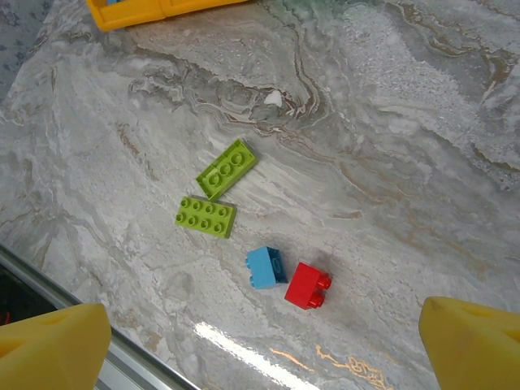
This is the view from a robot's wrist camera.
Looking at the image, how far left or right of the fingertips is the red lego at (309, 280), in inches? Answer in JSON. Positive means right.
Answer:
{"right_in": 1.5}
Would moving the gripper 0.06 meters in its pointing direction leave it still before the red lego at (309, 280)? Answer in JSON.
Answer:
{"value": true}
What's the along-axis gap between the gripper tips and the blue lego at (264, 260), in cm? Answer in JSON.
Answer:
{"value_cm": 14.6}
